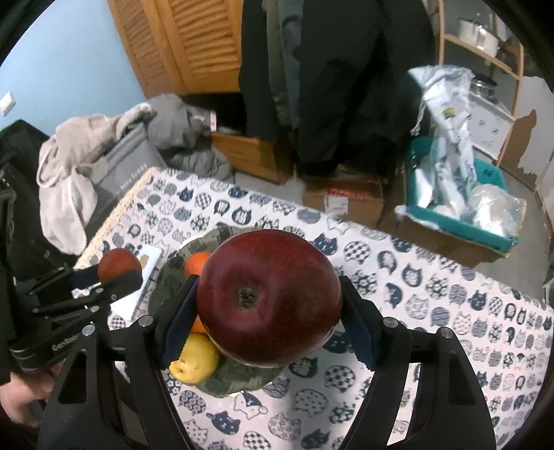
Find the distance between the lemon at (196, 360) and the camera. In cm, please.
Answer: approximately 19.3 cm
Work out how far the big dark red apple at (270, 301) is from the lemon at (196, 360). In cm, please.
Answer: approximately 18.5 cm
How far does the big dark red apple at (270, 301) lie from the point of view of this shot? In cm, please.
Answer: approximately 8.0 cm
